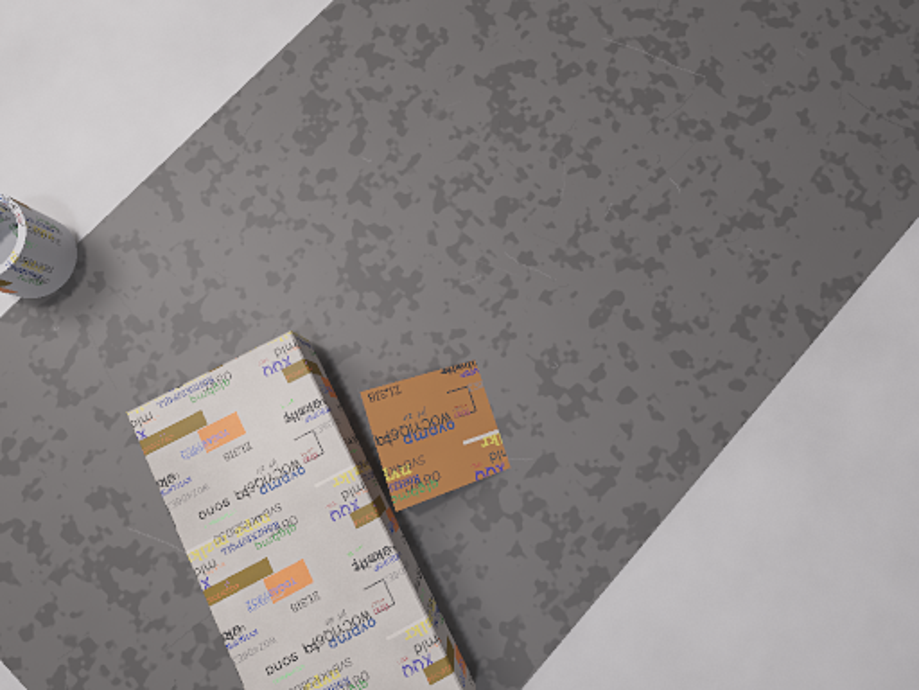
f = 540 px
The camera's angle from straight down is 8°.
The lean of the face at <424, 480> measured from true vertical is 68°.
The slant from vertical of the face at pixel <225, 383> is 90°.
